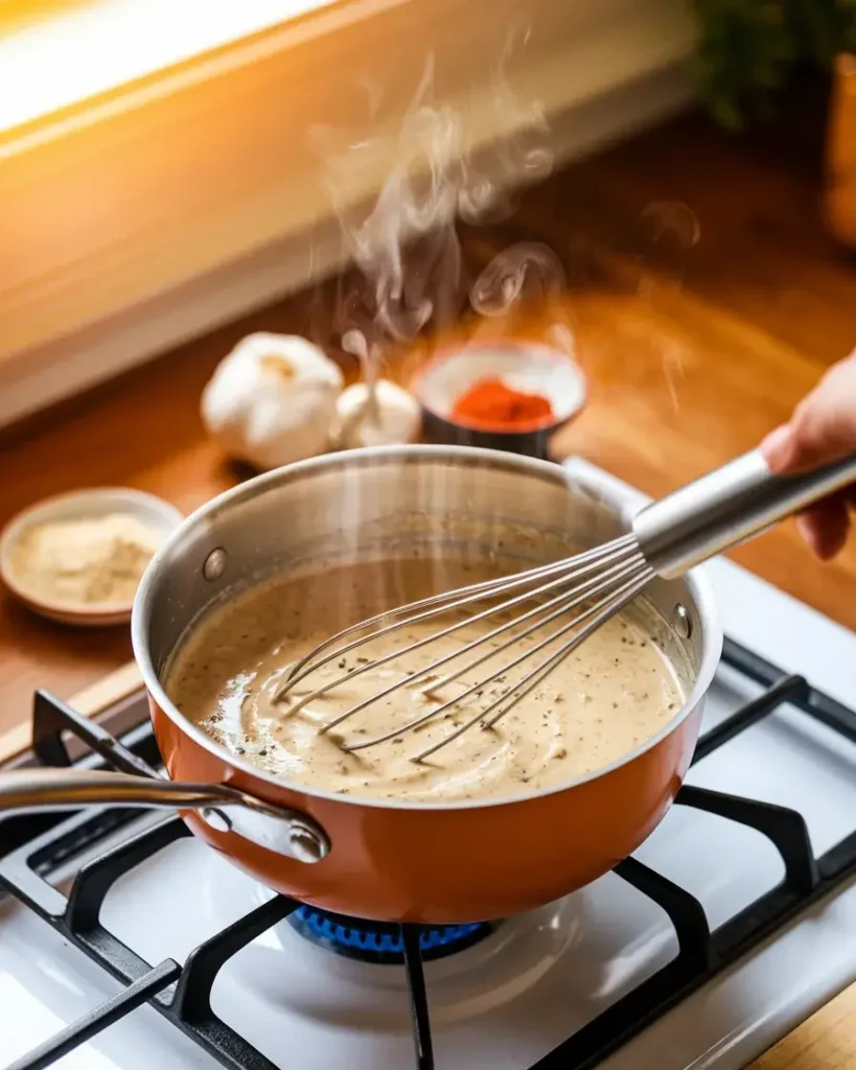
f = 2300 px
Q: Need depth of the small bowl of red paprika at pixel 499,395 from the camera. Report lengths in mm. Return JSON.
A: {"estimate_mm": 997}
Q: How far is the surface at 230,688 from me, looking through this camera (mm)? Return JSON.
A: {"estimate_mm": 814}
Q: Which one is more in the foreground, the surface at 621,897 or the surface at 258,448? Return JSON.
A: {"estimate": "surface at 621,897"}
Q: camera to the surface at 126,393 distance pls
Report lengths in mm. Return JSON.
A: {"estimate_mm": 1069}
